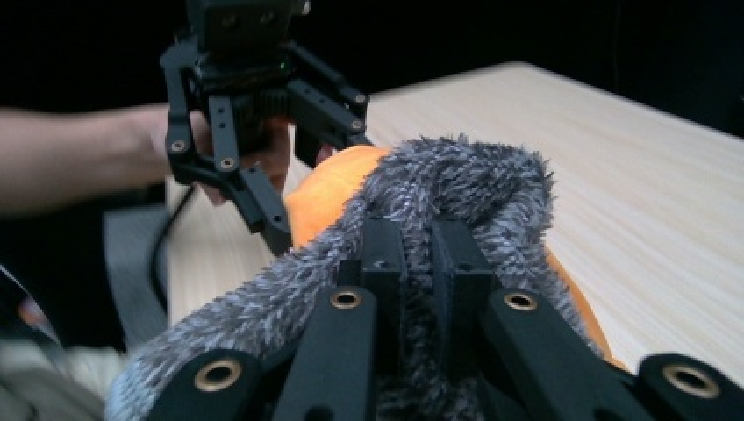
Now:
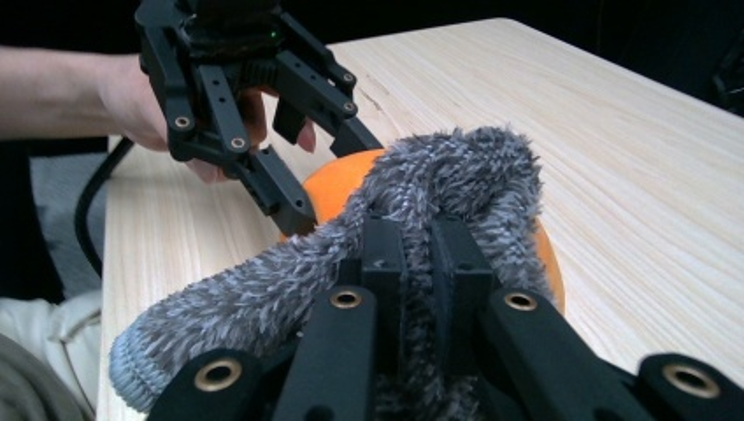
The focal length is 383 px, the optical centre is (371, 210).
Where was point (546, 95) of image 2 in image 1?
[566, 138]
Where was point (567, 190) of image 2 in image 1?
[593, 230]
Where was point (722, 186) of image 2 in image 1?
out of view
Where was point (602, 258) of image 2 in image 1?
[633, 297]
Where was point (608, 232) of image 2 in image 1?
[636, 270]
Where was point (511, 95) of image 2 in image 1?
[532, 140]
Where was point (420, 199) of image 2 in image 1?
moved
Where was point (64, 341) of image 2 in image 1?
hidden
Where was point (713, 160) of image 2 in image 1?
[742, 193]
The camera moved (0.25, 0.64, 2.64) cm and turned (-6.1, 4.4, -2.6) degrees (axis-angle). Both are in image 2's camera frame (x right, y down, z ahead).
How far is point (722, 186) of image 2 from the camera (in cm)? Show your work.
Same point in image 1: out of view, so can't triangulate
Depth ≈ 31.9 cm
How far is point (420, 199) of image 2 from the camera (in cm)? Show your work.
Same point in image 1: it moved, so can't triangulate
Depth ≈ 10.0 cm
